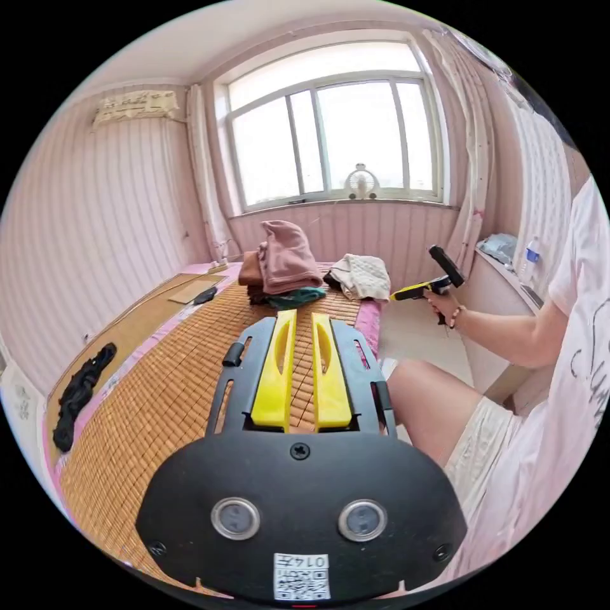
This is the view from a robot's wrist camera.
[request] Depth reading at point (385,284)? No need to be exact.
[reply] Approximately 0.9 meters.
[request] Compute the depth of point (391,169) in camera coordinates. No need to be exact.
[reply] Approximately 1.3 meters.
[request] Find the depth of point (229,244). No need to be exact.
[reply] Close to 2.1 meters.
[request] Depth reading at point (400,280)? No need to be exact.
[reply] The camera is 1.7 meters from point (400,280).
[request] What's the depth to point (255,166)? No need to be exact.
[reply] Estimated at 1.7 meters.
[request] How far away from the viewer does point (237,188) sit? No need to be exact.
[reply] About 1.9 meters.
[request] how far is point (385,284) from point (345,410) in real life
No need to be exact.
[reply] My estimate is 0.9 meters.
